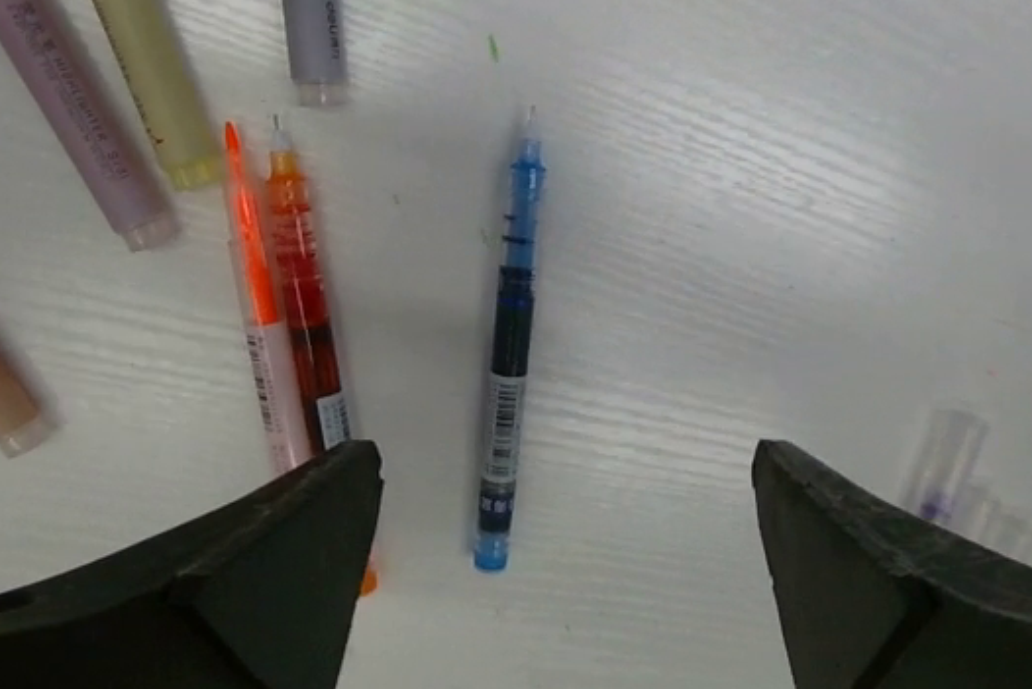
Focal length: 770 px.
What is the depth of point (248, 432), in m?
0.192
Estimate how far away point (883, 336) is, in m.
0.224
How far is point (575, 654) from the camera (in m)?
0.235
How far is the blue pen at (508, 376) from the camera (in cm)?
20.5
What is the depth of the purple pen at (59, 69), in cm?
14.9
